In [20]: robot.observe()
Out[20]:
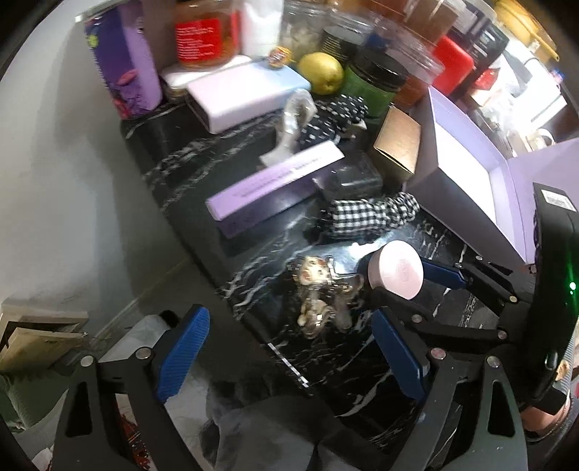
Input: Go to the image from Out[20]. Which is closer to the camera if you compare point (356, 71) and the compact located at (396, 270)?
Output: The compact located at (396, 270)
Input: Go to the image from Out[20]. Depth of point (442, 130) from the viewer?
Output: About 279 mm
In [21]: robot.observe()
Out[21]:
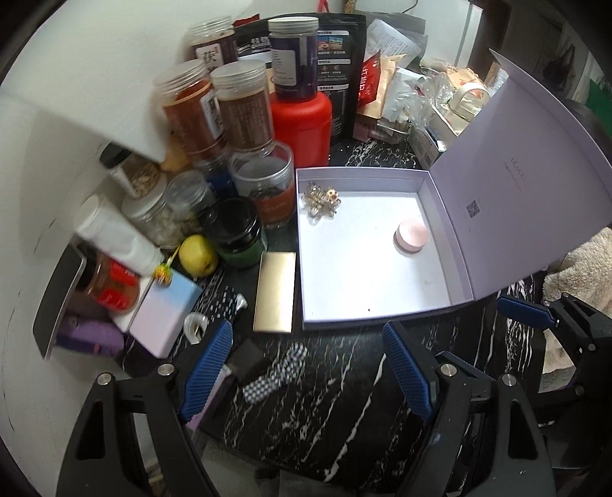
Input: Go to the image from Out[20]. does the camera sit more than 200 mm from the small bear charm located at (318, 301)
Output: Nope
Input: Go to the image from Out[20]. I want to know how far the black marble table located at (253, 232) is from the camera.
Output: About 168 mm
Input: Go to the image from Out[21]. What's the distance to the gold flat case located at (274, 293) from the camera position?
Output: About 274 mm
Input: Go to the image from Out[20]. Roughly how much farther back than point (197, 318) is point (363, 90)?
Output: About 103 mm
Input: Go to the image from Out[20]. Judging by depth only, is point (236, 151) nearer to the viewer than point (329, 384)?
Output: Nope
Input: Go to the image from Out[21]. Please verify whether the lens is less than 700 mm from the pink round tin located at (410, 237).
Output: Yep
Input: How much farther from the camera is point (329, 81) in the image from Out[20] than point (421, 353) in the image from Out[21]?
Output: 117 mm
